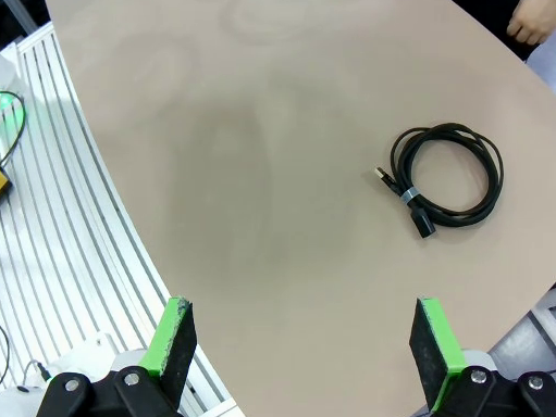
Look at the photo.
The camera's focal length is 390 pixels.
The depth of the surface at <160, 134> is 49.3 cm.
In camera coordinates, the surface at <74, 105> has a depth of 72.3 cm.
The distance from the camera to the surface at <429, 9> comes out to 54.2 cm.
A string stretched from the surface at <513, 311> to the surface at <429, 9> would measure 47.2 cm.
As the crow flies, the surface at <348, 312> to the surface at <74, 105> is 68.0 cm.
From where the picture was taken, the surface at <292, 350> is about 38.5 cm away.
From the surface at <160, 134> to the surface at <292, 350> it is 31.6 cm.
From the viewpoint of this photo, the surface at <188, 382> is 51.9 cm away.
